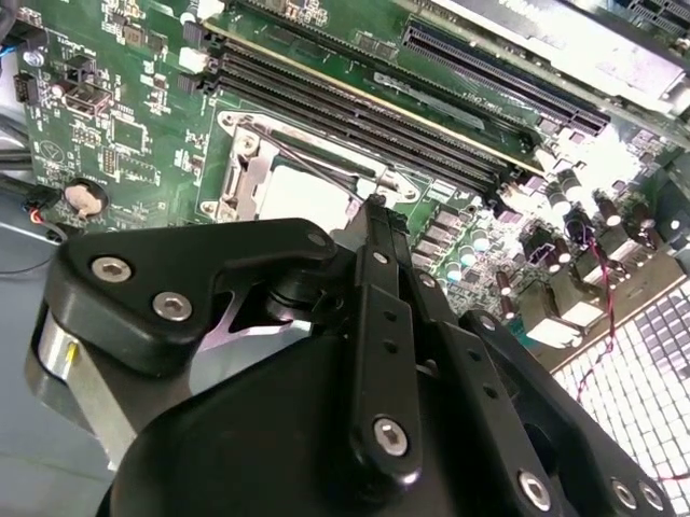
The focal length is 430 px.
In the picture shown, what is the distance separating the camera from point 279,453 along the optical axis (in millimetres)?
60

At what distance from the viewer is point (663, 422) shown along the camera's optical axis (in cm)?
17.2

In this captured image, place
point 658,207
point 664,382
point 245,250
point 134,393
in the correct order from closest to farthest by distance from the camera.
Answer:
point 134,393
point 245,250
point 664,382
point 658,207

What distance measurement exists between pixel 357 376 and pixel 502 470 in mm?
26

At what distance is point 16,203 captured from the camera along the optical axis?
263 millimetres

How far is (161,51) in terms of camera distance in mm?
179

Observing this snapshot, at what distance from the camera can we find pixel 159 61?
183 millimetres

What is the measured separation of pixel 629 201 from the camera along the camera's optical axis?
20.2 cm

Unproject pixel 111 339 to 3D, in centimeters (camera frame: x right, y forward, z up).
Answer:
(-3.8, 6.9, -1.4)

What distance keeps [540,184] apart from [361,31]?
0.097 m

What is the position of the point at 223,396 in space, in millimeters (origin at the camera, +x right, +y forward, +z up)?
(-18, 65, -21)

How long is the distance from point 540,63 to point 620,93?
0.069 ft

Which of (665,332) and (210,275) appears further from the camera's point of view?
(665,332)

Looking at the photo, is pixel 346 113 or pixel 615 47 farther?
pixel 346 113

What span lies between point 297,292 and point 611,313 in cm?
15.8

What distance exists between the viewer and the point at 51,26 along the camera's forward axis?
0.178 meters

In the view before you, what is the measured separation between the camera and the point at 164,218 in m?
0.244

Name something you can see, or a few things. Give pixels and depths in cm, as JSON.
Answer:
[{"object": "cpu", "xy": [303, 193], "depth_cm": 21.1}]
